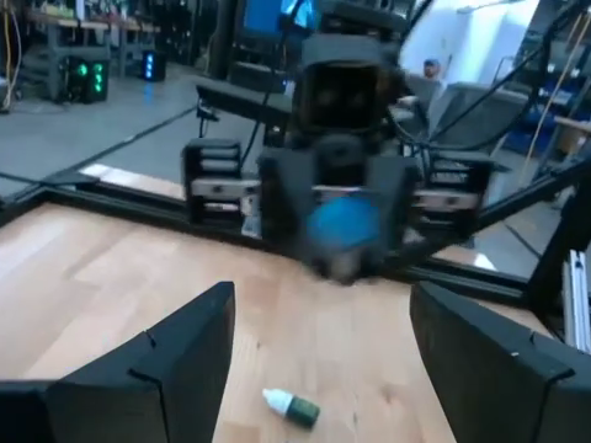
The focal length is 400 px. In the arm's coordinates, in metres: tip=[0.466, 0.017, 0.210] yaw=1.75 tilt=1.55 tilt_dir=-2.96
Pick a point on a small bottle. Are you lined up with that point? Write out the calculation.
Small bottle: pixel (291, 407)
Spot straight below the gripper: below the picture
Error right in the picture ≈ 0.033 m
Error up in the picture ≈ 0.149 m
Picture right, in the arm's axes = (cos(yaw), sin(yaw)) = (cos(1.75), sin(1.75)) = (-0.178, 0.984)
Picture up, in the arm's axes = (-sin(yaw), cos(yaw)) = (-0.984, -0.178)
Move = error right * picture right + error up * picture up = 0.033 * (-0.178, 0.984) + 0.149 * (-0.984, -0.178) = (-0.152, 0.006) m
Goal = tip + move = (0.466, 0.017) + (-0.152, 0.006) = (0.314, 0.023) m
Distance to move = sqrt((-0.152)^2 + 0.006^2) = 0.152 m
Lined up (within 0.02 m)? 0.152 >= 0.02, so no
